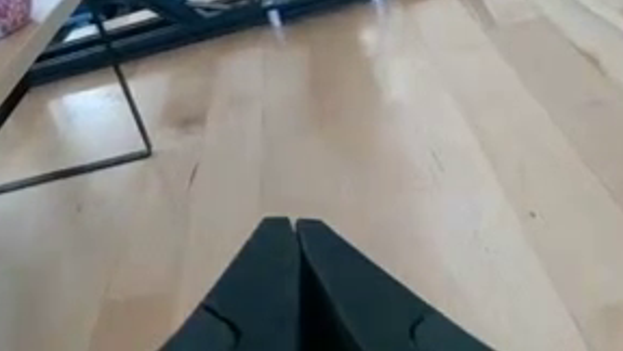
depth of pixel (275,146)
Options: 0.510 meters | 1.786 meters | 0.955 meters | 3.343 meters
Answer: 0.510 meters
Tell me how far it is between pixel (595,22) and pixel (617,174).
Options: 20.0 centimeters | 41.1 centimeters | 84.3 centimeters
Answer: 20.0 centimeters
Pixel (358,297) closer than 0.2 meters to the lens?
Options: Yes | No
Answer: Yes
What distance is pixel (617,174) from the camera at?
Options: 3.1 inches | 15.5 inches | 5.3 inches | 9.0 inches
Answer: 15.5 inches
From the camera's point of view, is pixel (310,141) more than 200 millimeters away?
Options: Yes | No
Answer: Yes
